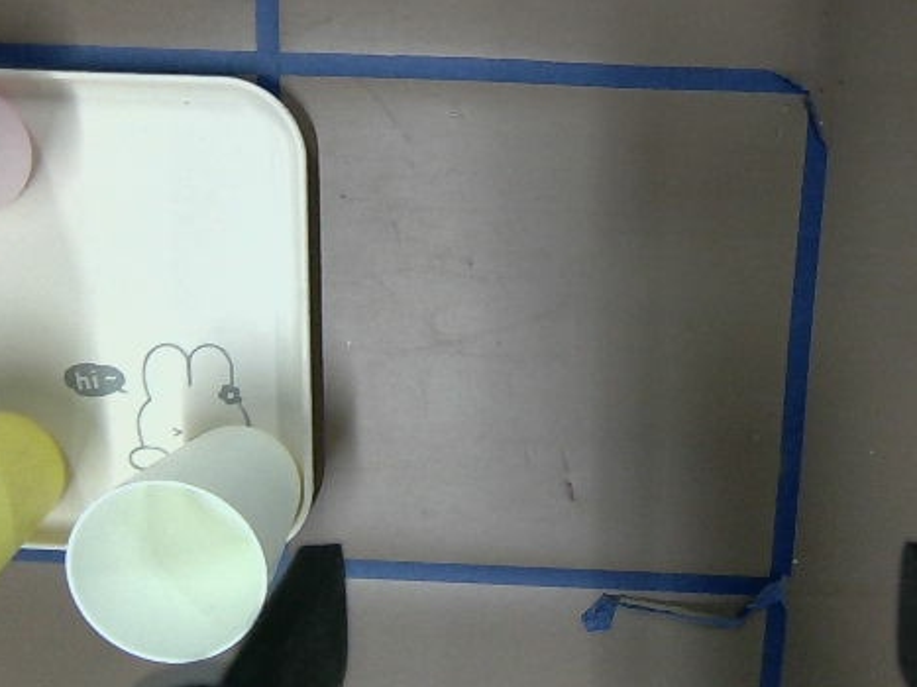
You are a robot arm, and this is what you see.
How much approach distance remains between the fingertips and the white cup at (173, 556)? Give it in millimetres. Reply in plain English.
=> I'd say 228 millimetres.
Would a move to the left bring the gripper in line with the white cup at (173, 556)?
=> Yep
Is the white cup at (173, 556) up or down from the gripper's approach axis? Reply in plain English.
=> Shift down.
